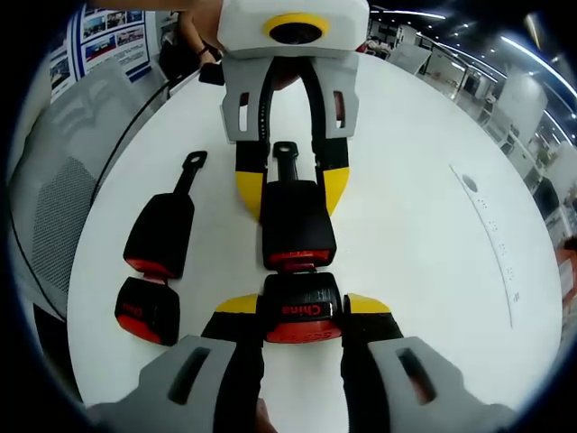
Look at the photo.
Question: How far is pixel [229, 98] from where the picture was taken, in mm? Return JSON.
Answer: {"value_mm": 105}

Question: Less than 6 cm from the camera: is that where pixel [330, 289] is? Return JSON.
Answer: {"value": false}

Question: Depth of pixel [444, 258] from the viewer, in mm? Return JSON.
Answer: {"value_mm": 153}

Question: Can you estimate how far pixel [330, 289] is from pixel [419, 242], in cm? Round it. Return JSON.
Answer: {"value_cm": 12}

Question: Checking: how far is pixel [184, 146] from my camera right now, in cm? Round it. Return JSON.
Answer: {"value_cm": 23}

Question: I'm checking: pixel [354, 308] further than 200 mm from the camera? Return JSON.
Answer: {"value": false}

